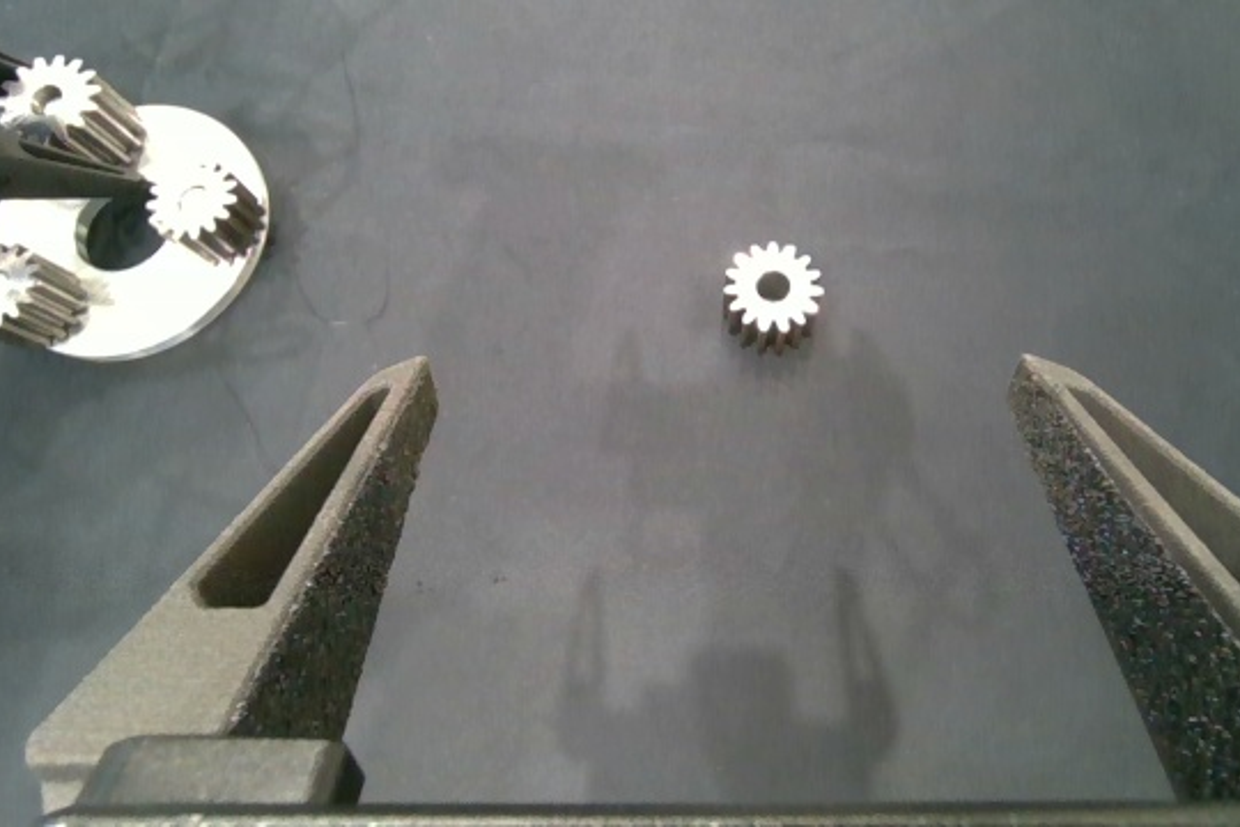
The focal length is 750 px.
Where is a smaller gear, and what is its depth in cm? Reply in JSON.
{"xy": [17, 295], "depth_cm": 32.3}
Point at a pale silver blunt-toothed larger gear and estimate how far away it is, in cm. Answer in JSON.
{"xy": [772, 290], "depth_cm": 32.6}
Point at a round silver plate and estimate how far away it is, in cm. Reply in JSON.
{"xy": [161, 297], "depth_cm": 35.2}
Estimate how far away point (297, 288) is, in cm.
36.0
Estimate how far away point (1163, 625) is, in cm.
8.6
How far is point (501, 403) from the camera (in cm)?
33.8
